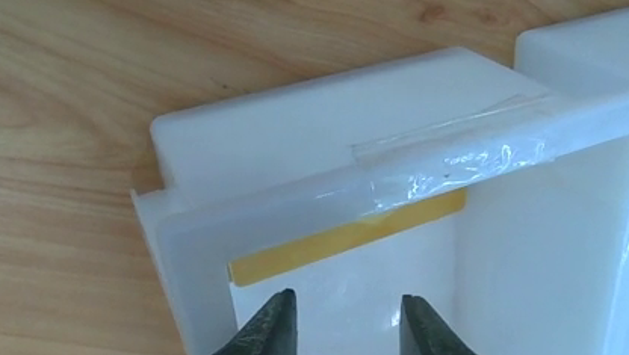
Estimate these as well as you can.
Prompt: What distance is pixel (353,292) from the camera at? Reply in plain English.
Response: The range from the camera to pixel (353,292) is 239 mm.

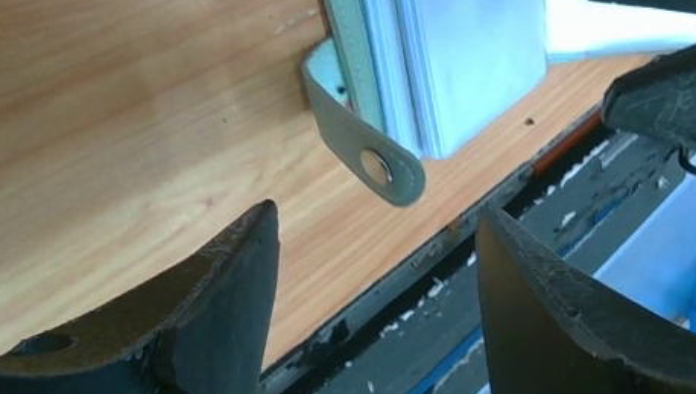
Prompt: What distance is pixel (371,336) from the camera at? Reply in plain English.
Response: The range from the camera to pixel (371,336) is 276 mm.

